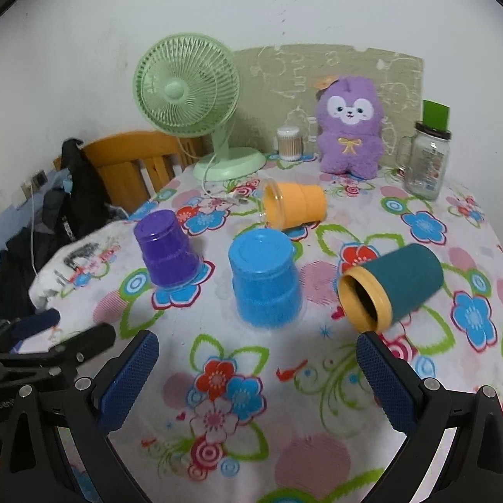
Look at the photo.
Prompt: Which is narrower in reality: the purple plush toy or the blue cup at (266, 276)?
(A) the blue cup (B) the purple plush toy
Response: A

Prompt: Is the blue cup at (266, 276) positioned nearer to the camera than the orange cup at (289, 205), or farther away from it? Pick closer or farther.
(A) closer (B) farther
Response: A

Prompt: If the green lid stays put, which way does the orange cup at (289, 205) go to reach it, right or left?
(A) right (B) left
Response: A

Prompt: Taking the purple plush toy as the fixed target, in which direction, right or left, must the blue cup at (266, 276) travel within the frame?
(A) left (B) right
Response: B

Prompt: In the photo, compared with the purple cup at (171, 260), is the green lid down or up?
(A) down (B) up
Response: B

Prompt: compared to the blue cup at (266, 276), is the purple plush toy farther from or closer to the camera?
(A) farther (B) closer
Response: A

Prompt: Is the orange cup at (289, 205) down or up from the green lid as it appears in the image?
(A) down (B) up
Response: A

